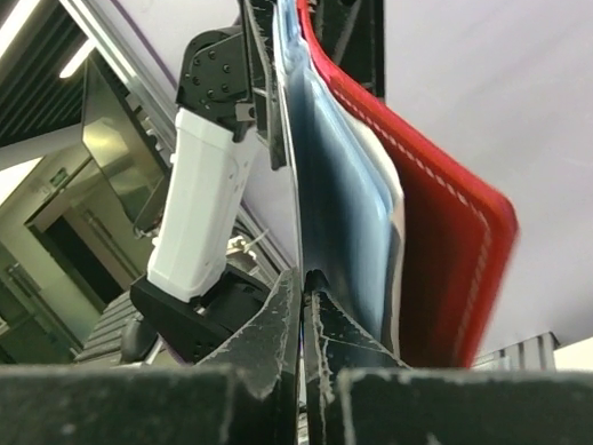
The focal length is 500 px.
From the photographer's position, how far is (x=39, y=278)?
437.1 cm

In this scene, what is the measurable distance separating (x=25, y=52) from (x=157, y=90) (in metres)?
3.129

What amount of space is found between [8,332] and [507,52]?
183.18 inches

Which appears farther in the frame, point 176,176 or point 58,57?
point 58,57

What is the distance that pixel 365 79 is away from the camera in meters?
0.245

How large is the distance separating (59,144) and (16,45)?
4.922ft

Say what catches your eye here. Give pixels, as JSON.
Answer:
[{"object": "outermost thin dark sheet", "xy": [329, 175]}]

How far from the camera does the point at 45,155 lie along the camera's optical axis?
14.569 feet

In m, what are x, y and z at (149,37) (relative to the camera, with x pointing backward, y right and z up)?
(-0.747, -0.222, 0.279)

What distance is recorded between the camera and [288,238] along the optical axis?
79.5 cm

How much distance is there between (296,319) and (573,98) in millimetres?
598

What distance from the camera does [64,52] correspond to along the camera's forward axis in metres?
3.659

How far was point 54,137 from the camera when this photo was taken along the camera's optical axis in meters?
4.471

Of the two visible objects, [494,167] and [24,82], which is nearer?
[494,167]

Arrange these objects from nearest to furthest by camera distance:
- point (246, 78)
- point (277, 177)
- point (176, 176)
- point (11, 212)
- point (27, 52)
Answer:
1. point (246, 78)
2. point (176, 176)
3. point (277, 177)
4. point (27, 52)
5. point (11, 212)

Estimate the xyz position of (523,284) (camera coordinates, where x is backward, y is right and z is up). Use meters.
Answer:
(-0.691, 0.323, -0.088)

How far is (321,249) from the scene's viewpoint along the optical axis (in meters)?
0.140

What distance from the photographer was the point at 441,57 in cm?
60.8
